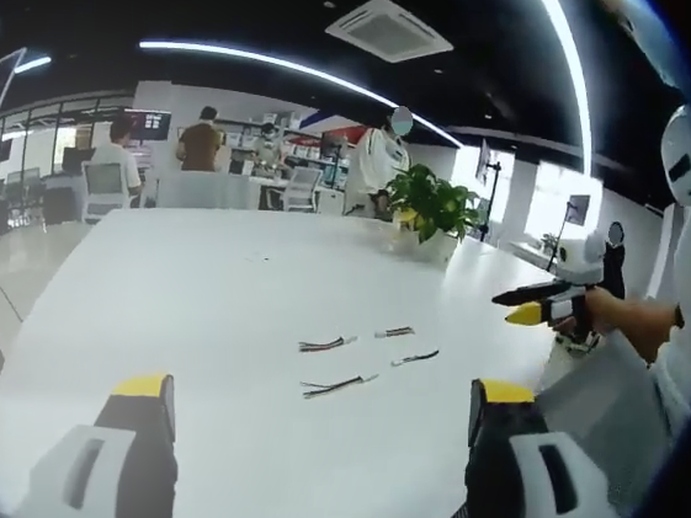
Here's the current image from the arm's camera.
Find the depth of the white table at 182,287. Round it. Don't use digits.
thirty-nine centimetres

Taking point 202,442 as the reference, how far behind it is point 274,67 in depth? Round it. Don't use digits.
three hundred sixty-five centimetres

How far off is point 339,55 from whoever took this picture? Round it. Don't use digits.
three hundred eight centimetres

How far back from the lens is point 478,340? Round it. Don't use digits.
forty-three centimetres

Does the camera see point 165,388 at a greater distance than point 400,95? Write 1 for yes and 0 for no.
0

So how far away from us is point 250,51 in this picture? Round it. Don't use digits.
two hundred eighty-seven centimetres

